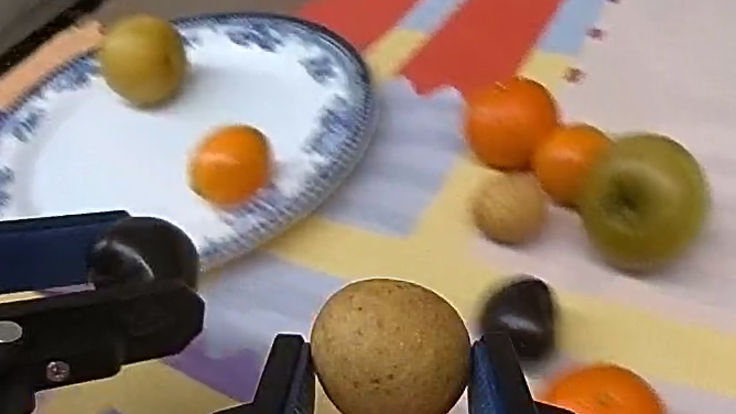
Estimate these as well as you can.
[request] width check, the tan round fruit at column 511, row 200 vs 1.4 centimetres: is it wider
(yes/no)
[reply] Yes
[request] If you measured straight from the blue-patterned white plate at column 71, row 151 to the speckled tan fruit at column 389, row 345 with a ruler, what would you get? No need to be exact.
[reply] 28 centimetres
